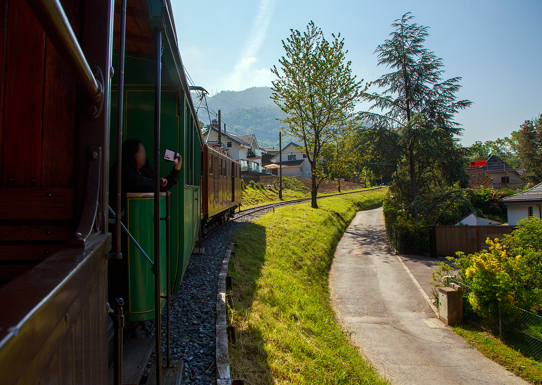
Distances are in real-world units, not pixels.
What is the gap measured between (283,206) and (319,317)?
1494 cm

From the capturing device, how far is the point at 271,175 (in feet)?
128

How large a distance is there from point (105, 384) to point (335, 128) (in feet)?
75.3

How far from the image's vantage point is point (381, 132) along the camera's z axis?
64.8ft

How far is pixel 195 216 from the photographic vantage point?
18.3ft

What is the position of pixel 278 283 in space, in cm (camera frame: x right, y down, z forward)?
(17, 213, 732)

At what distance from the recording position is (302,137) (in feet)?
75.8

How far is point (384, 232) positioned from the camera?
798 inches

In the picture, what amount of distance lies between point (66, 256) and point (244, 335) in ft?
12.7

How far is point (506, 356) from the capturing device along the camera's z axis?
22.0 ft

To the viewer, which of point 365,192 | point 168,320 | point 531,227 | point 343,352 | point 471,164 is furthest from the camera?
point 471,164

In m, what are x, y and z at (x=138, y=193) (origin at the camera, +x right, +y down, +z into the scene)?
(-1.10, 0.01, 2.58)

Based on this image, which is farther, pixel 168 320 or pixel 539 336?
pixel 539 336

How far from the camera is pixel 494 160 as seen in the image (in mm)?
49188

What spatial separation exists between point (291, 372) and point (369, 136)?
59.9 ft

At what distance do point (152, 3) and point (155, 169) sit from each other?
3.42 ft

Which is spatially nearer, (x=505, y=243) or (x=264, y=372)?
(x=264, y=372)

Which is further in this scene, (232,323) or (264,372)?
(232,323)

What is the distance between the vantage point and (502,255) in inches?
323

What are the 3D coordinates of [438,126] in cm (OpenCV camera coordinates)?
(970, -386, 1819)

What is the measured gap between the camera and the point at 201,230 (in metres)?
8.28

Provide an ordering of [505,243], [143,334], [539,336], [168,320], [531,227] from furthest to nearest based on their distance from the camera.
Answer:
[505,243] → [531,227] → [539,336] → [143,334] → [168,320]

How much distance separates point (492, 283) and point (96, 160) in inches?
358
